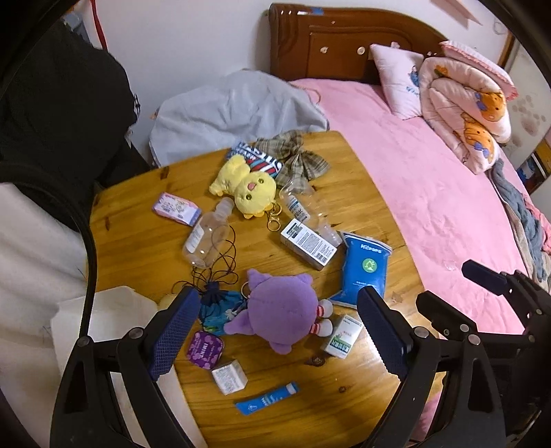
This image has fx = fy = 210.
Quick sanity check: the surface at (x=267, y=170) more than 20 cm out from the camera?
yep
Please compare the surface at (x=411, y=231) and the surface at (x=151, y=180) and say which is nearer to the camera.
the surface at (x=151, y=180)
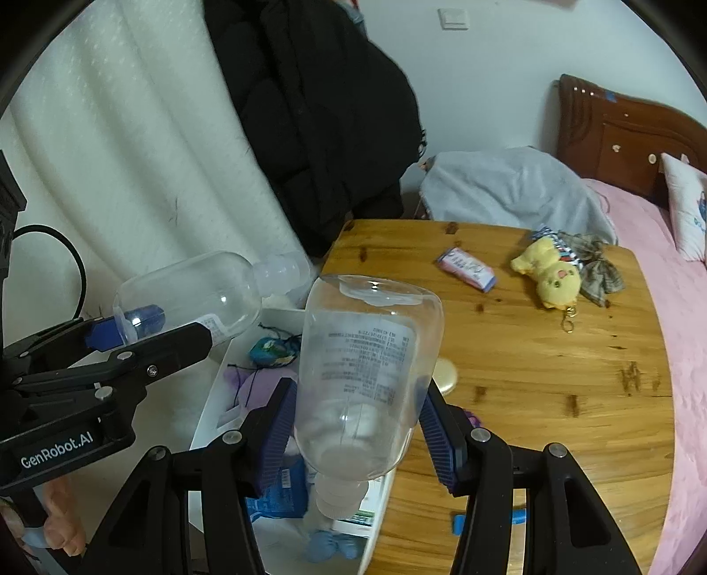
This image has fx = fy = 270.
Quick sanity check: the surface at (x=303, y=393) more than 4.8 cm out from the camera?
yep
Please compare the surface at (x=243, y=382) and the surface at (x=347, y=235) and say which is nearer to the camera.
the surface at (x=243, y=382)
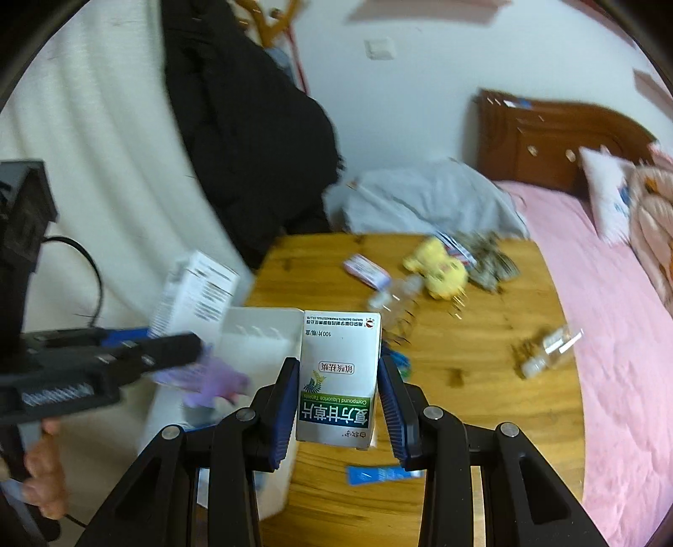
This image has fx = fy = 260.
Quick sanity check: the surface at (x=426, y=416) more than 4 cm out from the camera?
yep
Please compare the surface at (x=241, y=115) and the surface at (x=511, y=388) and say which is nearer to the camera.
the surface at (x=511, y=388)
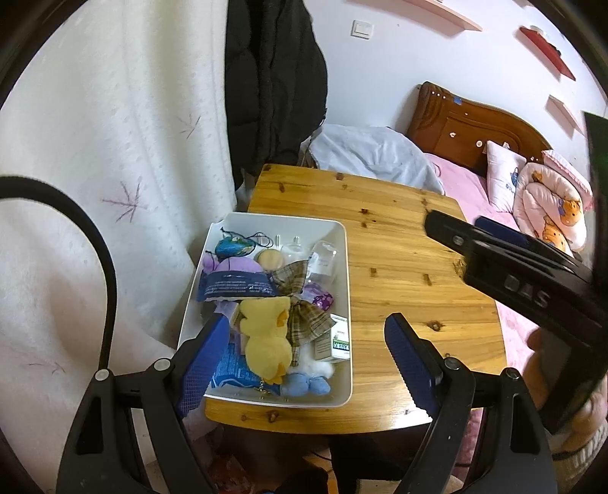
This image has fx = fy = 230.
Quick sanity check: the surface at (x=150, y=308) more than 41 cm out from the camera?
nope
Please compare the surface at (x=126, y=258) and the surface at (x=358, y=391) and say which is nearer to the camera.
the surface at (x=126, y=258)
